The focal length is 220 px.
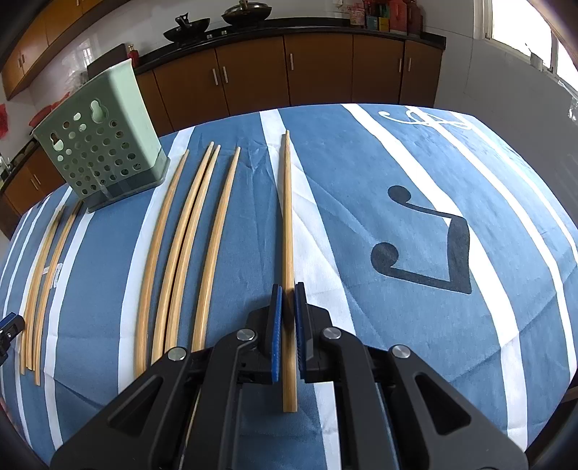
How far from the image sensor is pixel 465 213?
15.5 centimetres

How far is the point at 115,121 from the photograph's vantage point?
137mm

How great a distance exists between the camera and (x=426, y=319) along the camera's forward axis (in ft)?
0.357

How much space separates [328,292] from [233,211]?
0.097 meters

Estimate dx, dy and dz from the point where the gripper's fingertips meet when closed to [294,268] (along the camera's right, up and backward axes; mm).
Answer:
(3, 16, -9)

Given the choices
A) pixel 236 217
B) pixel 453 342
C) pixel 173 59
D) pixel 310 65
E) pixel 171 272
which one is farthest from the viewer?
pixel 310 65

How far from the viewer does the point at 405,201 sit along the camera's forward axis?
168 mm

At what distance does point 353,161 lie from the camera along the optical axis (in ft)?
0.671

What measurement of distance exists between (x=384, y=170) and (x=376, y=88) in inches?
54.79

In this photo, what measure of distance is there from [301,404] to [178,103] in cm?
142.1

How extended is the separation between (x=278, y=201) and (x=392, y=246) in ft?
0.303

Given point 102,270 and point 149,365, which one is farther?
point 102,270

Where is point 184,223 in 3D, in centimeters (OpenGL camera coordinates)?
(-8.4, 0.9, -16.5)

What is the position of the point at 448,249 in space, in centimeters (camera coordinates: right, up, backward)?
(11.9, -1.1, -13.6)

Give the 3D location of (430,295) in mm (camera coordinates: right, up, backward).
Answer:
(90, -38, -117)

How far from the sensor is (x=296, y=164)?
8.09 inches

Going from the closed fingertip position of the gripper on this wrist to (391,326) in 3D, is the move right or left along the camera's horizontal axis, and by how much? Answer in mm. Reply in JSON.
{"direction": "right", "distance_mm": 57}

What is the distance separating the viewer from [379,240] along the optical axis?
0.146m

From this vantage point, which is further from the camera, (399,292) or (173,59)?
(173,59)

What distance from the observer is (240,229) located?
0.528 ft

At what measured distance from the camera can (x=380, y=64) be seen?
1.003m

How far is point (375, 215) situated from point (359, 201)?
1.9 cm

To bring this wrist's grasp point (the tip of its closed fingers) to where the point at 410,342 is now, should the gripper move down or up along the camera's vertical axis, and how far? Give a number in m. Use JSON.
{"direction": "down", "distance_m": 0.024}

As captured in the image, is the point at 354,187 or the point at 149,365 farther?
the point at 354,187

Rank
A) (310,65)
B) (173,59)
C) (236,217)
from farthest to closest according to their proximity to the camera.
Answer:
1. (310,65)
2. (173,59)
3. (236,217)

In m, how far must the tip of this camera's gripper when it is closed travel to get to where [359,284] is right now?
0.042

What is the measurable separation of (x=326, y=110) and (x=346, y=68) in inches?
44.86
